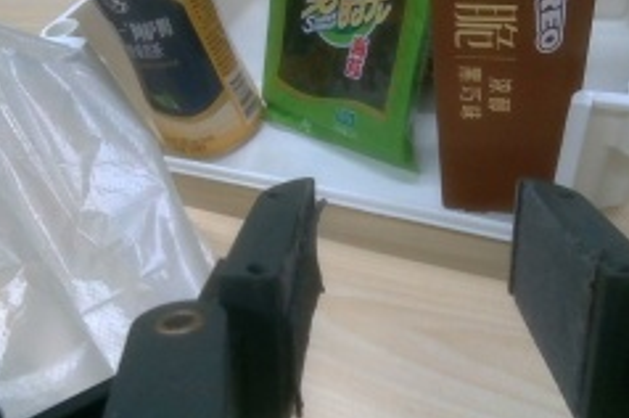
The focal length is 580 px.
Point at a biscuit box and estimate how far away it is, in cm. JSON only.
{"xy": [511, 27], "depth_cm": 19.4}
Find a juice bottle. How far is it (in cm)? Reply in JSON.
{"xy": [149, 14], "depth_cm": 26.3}
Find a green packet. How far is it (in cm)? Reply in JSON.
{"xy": [352, 14], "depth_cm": 28.2}
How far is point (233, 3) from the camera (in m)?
0.411
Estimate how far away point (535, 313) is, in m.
0.094
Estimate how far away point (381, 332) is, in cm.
23.6
